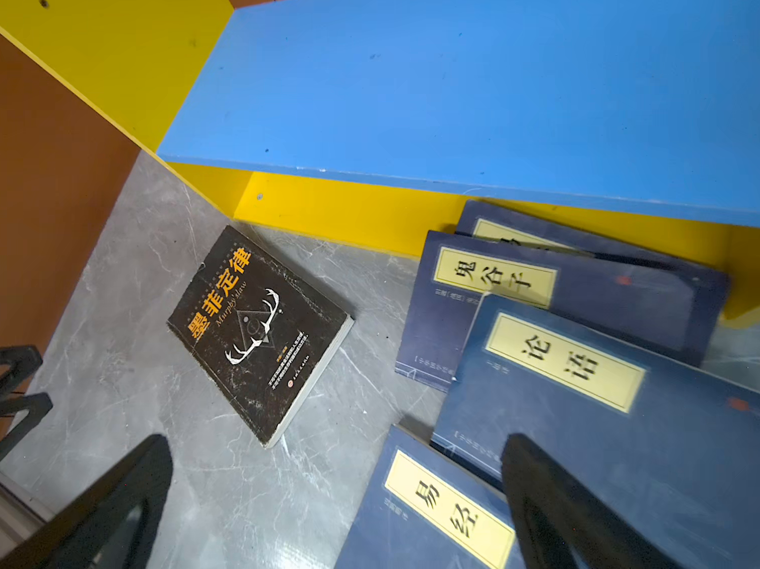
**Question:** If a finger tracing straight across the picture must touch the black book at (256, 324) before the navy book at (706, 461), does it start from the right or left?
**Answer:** left

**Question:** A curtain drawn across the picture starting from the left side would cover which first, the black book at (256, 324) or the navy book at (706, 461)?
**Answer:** the black book

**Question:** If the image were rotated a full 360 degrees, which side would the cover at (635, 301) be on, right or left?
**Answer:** right

